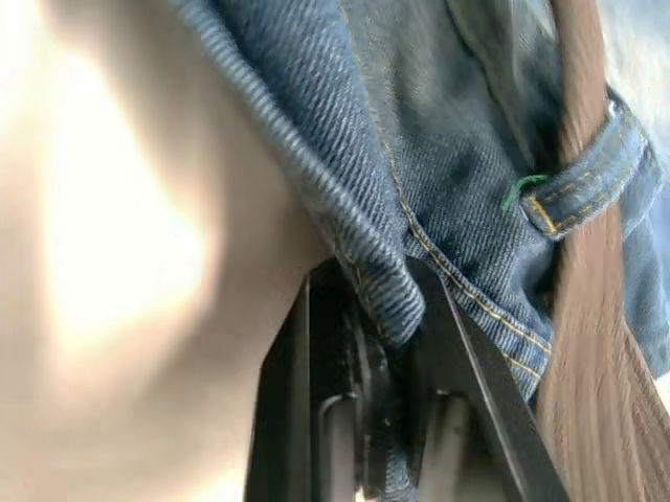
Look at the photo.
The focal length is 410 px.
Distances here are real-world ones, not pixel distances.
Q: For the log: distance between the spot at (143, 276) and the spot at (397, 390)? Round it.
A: 5 centimeters
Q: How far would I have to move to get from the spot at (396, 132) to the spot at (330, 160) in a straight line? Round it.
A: 4 centimeters
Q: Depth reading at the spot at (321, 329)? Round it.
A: 6 centimeters
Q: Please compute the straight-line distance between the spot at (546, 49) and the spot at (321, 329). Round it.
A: 9 centimeters
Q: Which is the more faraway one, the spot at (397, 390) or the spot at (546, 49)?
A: the spot at (546, 49)
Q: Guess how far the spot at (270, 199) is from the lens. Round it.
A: 9 centimeters
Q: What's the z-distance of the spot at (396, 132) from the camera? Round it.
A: 10 centimeters
